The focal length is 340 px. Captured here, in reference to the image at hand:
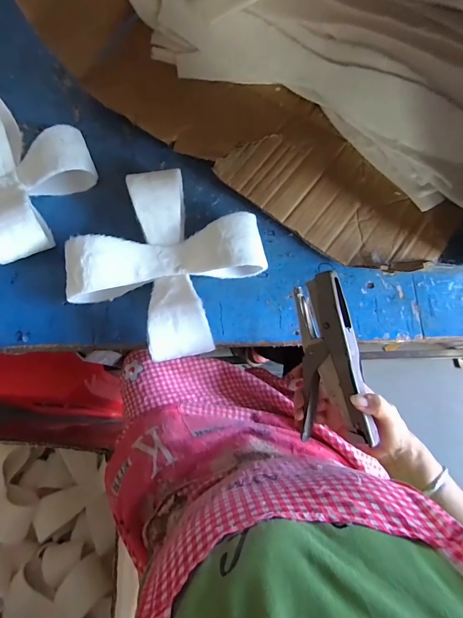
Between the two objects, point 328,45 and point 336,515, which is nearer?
point 336,515

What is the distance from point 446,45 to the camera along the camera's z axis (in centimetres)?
49.4

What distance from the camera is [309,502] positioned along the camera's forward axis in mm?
274

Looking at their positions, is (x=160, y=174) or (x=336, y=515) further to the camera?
(x=160, y=174)

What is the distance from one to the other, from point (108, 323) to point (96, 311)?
0.086 feet

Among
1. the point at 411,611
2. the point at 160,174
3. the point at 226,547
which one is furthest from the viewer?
the point at 160,174

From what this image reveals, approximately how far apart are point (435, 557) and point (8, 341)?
1.692 feet

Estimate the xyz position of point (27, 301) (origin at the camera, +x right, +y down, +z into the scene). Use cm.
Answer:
(-29.1, -1.1, 47.5)

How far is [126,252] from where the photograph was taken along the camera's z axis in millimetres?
445

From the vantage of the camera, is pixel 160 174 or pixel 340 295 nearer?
pixel 340 295

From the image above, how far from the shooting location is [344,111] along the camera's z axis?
1.768ft

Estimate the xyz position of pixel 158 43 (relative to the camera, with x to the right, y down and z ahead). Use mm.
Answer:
(-126, -461, 572)

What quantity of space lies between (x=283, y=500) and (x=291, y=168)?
0.45 m

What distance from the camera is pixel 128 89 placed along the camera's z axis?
55.2 centimetres

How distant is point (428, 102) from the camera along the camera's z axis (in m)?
0.49

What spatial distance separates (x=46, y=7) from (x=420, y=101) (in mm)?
544

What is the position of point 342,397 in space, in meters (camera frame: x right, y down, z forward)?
(0.119, 0.094, 0.365)

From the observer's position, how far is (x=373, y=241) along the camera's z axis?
1.665 ft

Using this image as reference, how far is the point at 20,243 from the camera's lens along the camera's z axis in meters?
0.44

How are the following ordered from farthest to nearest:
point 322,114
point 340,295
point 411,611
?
point 322,114
point 340,295
point 411,611

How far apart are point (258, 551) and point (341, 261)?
1.248 feet

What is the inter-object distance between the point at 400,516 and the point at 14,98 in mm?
785

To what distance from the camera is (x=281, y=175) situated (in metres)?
0.52
